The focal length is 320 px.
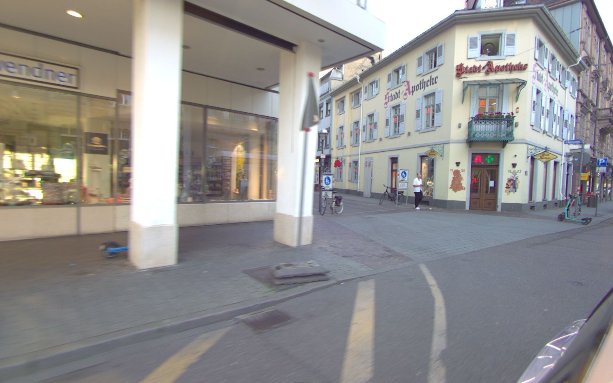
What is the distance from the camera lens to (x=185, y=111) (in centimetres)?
932

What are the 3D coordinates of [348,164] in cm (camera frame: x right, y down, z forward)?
(444, -218, 3050)

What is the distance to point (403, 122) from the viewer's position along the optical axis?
71.6 feet

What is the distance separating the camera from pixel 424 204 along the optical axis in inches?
765

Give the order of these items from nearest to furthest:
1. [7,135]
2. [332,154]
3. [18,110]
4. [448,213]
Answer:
1. [18,110]
2. [7,135]
3. [448,213]
4. [332,154]

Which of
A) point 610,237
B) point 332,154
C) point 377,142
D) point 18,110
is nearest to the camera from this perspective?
point 18,110

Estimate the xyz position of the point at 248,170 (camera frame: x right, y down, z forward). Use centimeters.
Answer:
(-198, -63, 1174)

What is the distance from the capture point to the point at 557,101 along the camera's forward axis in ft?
65.7

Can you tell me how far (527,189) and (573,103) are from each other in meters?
11.5

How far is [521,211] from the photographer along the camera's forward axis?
1681 centimetres

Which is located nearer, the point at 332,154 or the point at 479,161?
the point at 479,161

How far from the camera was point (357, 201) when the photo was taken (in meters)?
20.6

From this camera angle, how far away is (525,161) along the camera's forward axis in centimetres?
1675

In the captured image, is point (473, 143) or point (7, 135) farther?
point (473, 143)

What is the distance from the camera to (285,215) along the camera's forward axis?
695 centimetres

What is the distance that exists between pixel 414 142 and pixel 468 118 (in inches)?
153

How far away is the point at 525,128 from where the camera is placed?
54.8 feet

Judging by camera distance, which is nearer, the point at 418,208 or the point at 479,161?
the point at 418,208

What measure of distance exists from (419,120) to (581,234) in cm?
1183

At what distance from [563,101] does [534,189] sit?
704 centimetres

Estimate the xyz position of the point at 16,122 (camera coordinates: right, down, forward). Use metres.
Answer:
(-9.76, -2.16, 10.80)

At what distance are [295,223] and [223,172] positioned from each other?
10084 mm

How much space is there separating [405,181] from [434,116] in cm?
443
